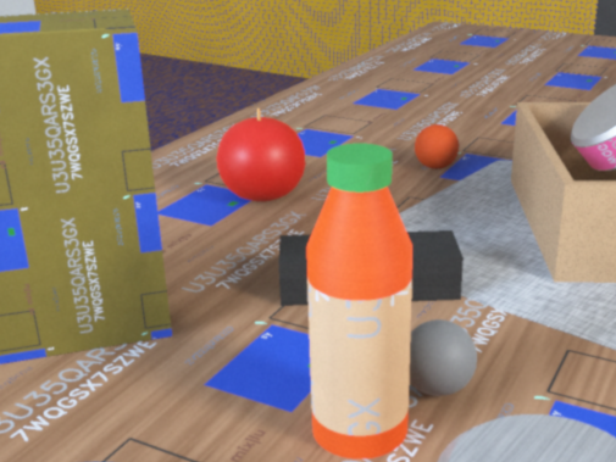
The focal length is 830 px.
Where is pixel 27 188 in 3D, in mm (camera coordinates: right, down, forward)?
(-156, -24, 476)

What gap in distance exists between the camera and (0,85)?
0.451 metres

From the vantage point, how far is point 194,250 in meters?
0.653

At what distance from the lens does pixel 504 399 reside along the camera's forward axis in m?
0.464

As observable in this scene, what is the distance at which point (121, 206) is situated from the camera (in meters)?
0.494

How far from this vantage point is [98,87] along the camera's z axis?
1.521 feet

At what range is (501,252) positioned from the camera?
2.073 ft

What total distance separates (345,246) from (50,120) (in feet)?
0.627

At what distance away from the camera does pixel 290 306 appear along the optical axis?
0.568 metres

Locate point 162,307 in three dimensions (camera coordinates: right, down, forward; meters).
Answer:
(-0.090, 0.048, 0.527)

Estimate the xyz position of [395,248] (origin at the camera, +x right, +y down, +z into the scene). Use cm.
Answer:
(4.1, 0.8, 38.3)

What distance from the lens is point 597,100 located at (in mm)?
691

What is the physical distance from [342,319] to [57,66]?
0.680 feet

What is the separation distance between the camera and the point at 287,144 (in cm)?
70.5
